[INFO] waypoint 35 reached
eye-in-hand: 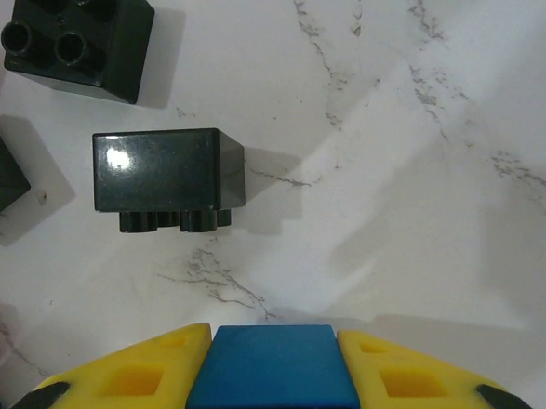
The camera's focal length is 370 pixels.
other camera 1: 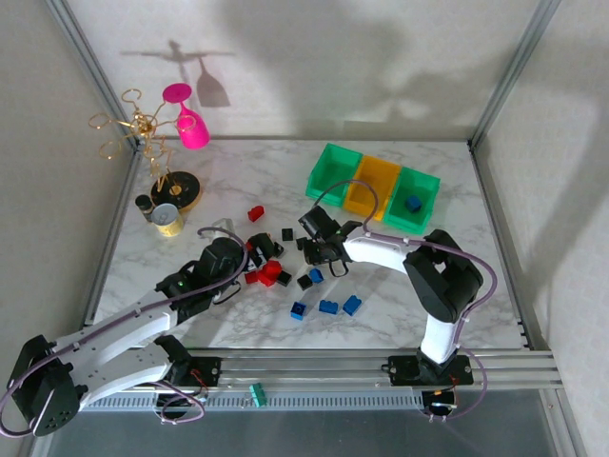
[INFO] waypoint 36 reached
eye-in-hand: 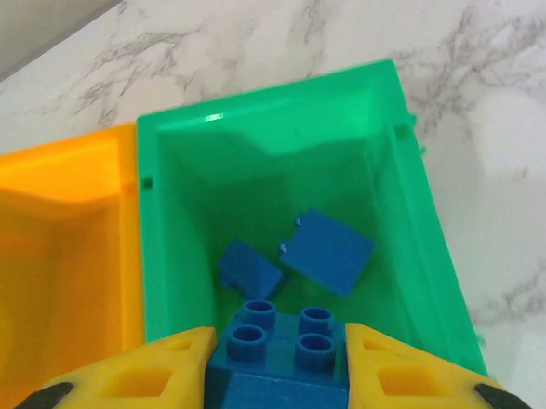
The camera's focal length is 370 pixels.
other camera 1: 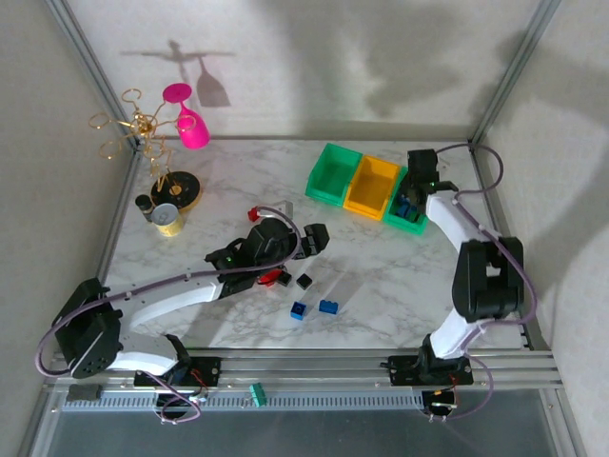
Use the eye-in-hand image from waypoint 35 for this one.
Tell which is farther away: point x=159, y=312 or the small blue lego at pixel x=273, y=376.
point x=159, y=312
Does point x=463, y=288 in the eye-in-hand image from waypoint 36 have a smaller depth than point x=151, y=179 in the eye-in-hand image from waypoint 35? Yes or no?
no
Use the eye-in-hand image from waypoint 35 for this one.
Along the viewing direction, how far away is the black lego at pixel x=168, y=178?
approx. 8.5cm
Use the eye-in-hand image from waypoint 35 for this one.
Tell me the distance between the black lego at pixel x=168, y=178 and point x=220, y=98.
approx. 4.2cm
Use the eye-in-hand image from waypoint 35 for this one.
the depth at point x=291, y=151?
approx. 11.3cm
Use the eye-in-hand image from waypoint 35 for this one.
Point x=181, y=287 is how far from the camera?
approx. 11.8cm
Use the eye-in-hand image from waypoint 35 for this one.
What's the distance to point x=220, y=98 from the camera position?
approx. 11.5cm
